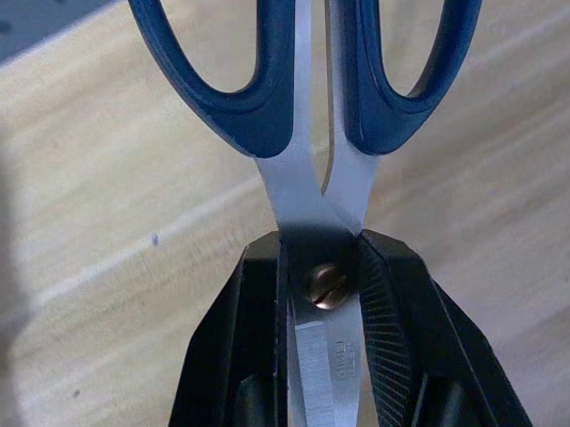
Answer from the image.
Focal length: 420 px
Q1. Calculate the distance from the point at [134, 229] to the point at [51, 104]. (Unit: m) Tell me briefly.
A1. It comes to 0.06 m.

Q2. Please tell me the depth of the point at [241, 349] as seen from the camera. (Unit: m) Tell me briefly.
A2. I'd estimate 0.06 m.

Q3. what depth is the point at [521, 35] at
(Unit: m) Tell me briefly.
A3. About 0.13 m.

